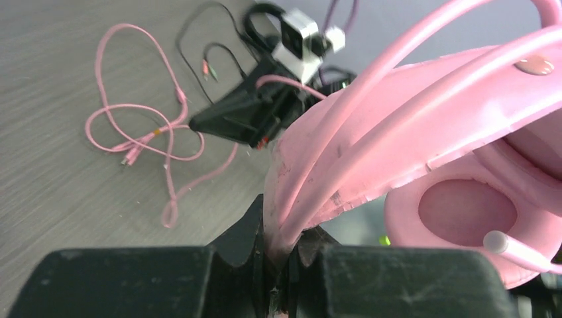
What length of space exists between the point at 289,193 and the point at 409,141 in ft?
0.127

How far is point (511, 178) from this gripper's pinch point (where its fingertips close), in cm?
12.7

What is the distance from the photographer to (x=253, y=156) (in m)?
0.668

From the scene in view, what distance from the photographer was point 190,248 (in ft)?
0.114

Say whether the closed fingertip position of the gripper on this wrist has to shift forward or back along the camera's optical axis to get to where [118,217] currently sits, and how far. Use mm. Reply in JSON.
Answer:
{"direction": "forward", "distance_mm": 330}

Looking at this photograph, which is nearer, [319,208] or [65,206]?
[319,208]

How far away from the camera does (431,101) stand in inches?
3.18

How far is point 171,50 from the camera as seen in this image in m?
0.619

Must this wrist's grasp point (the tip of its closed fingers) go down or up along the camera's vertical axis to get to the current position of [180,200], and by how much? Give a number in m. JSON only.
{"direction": "down", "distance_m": 0.058}

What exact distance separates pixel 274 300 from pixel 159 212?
0.478 meters

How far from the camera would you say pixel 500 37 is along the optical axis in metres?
0.580

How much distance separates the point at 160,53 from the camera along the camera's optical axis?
1.977ft

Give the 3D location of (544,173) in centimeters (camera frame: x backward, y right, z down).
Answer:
(-14.6, 13.5, 0.6)

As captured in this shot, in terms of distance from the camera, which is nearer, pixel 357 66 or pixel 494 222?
pixel 494 222

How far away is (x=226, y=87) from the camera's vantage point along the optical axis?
0.676m

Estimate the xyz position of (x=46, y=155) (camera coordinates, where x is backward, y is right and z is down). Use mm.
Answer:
(-446, -368, -8)

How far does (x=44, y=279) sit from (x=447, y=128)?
92 millimetres

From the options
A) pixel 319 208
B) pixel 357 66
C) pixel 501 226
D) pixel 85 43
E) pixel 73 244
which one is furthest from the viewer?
pixel 357 66

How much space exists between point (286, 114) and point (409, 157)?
28.0cm

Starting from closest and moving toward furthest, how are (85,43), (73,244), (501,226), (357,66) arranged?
(501,226)
(73,244)
(85,43)
(357,66)

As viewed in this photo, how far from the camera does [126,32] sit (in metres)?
0.573

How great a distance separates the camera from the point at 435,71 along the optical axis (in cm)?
9.1

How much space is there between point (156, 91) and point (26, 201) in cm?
28.4

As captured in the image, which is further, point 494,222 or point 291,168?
point 494,222

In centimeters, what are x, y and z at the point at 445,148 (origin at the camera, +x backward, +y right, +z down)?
(-8.1, 4.7, -0.3)

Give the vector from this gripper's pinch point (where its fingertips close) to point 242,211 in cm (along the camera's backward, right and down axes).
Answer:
(-46.5, -8.0, 9.0)

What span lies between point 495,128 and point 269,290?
0.085 meters
